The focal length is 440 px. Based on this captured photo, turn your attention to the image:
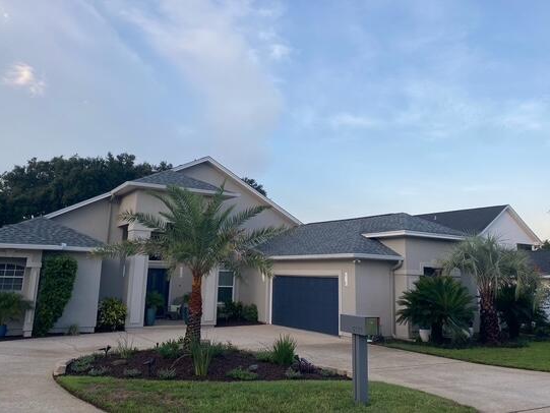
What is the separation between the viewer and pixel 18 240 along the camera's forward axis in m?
15.1

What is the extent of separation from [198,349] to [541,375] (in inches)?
309

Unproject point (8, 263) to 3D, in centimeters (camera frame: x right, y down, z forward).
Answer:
(-938, 202, 1540)

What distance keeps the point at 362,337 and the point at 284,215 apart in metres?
18.2

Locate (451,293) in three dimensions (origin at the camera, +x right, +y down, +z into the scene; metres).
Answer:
(5.89, 2.90, 14.61)

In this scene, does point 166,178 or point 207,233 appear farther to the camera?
point 166,178

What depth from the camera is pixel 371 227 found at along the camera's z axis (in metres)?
19.3

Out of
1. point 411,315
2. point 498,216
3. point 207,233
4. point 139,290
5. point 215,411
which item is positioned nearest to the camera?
point 215,411

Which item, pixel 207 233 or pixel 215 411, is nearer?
pixel 215 411

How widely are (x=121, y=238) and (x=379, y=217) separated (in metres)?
12.2

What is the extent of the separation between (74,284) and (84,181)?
17.1 meters

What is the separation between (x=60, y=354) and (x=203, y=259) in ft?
16.7

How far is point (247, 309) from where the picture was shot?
20.9 meters

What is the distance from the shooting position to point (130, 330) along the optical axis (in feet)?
55.6

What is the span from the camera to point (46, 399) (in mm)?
6796

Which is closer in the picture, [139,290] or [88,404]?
[88,404]

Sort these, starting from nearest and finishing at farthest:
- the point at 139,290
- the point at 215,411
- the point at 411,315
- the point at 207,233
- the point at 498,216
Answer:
1. the point at 215,411
2. the point at 207,233
3. the point at 411,315
4. the point at 139,290
5. the point at 498,216

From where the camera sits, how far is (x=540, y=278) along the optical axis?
52.2 feet

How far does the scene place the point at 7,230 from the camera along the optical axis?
1596cm

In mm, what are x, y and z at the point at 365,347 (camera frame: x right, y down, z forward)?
(1384, 2155, 6708)

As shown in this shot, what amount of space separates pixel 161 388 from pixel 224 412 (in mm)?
1713

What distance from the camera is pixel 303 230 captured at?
77.1 feet

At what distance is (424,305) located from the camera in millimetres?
14806
